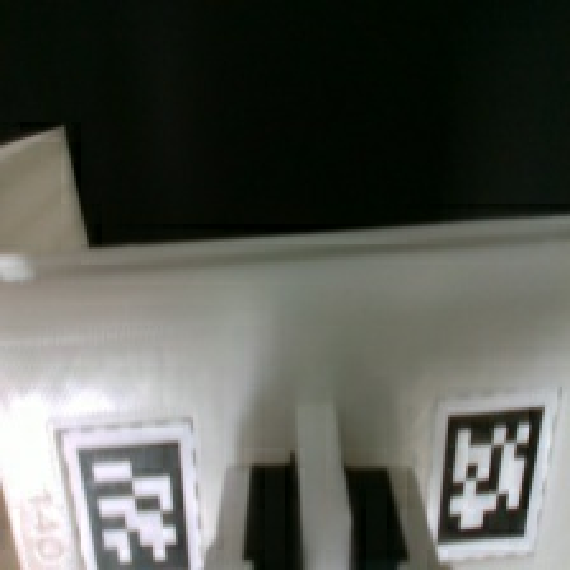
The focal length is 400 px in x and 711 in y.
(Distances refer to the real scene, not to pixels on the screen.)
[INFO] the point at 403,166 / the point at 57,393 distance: 3.9 inches.
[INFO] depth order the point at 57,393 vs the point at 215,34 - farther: The point at 215,34.
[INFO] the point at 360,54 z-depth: 4.7 inches.
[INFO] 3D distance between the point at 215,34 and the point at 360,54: 1.7 inches.
